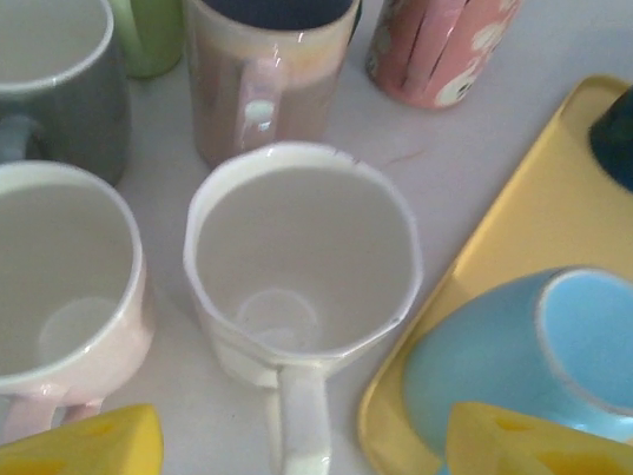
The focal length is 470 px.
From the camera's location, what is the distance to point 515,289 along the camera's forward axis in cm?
18.9

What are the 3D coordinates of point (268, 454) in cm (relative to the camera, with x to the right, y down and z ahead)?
(-2.4, 10.8, 22.5)

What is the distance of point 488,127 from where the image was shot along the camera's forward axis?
0.36 m

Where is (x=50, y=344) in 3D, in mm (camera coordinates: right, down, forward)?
(-138, 56, 232)

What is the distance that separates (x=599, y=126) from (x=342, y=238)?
0.916 feet

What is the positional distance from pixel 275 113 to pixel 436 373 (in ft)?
0.47

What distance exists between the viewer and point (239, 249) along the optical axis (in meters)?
0.22

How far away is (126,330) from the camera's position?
0.517 feet

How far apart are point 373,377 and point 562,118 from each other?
275 millimetres

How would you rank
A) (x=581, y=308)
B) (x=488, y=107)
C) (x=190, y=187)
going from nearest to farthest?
(x=581, y=308) → (x=190, y=187) → (x=488, y=107)

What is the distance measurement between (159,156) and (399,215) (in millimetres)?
188

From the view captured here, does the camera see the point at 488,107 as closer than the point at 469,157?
No

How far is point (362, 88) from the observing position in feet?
1.19

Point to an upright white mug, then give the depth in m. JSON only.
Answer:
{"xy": [296, 255], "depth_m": 0.233}

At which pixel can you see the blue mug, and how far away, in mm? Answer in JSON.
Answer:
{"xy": [544, 361], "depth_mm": 163}

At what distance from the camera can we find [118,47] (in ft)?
0.70

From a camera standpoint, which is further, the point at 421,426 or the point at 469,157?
the point at 469,157

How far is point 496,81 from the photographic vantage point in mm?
394

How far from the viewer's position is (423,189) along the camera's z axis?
324mm
